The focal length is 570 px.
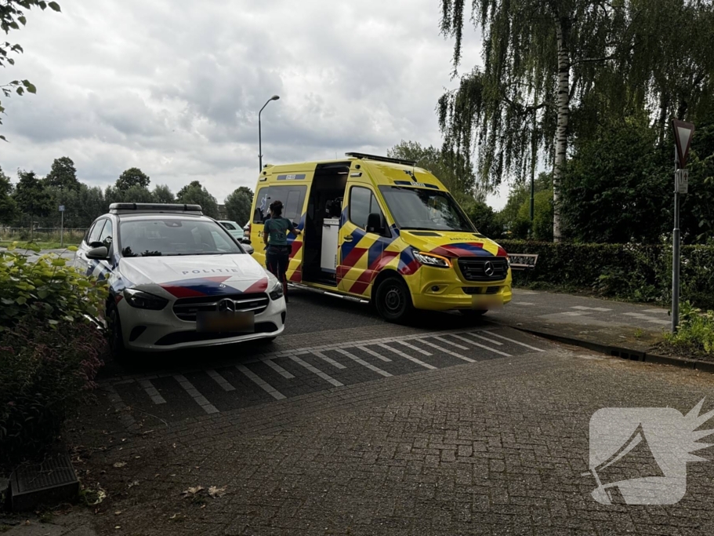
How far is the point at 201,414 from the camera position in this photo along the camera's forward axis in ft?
15.9

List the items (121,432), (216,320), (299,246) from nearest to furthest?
(121,432) < (216,320) < (299,246)

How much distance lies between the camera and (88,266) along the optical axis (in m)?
7.57

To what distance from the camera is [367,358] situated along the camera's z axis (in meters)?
6.76

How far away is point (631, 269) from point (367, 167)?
6.47 metres

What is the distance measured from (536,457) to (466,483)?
68cm

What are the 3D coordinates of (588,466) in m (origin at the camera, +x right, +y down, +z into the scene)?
(1.55, 1.33, 3.77)

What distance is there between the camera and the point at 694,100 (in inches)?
603

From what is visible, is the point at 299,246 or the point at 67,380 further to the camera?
the point at 299,246

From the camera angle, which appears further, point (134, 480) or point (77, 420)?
point (77, 420)

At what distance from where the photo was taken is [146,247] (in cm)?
688

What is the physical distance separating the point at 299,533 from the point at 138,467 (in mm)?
1477

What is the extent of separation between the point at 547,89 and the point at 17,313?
645 inches

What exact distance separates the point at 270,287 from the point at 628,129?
1261 cm

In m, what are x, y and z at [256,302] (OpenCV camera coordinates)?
(-1.10, 0.38, 6.25)

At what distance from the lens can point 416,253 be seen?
333 inches

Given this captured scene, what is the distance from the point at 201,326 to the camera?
5.84 meters

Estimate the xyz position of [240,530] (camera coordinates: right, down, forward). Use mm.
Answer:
(-619, 1392, 3030)

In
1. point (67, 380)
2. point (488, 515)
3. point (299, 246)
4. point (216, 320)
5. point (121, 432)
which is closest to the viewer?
point (488, 515)

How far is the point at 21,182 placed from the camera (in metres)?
40.2

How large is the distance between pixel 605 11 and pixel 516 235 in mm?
7686

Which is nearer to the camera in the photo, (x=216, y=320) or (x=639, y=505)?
(x=639, y=505)

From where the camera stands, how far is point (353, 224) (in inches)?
383
